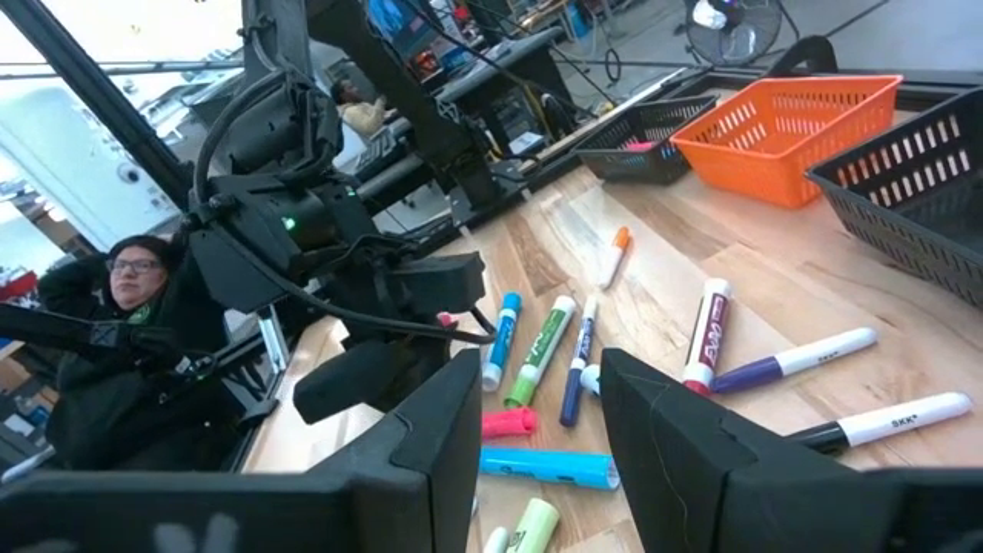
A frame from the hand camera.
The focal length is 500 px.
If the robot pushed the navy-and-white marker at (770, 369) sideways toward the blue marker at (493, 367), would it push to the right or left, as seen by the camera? left
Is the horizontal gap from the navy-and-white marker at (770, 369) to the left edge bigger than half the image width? yes
